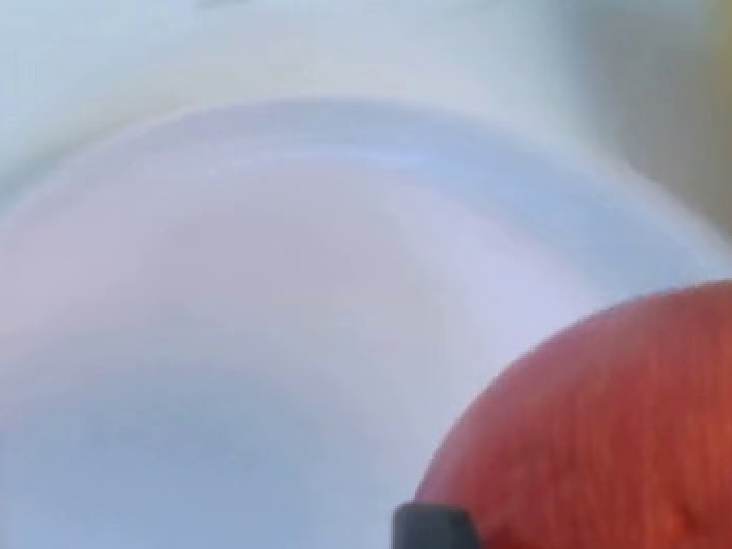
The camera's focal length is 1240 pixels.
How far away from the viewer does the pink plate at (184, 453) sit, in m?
0.246 m
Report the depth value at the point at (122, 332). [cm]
24.3 cm
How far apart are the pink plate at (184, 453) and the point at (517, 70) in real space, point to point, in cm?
9.8 cm
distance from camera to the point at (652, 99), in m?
0.223 m
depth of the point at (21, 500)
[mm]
251 mm
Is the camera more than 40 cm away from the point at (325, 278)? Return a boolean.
false
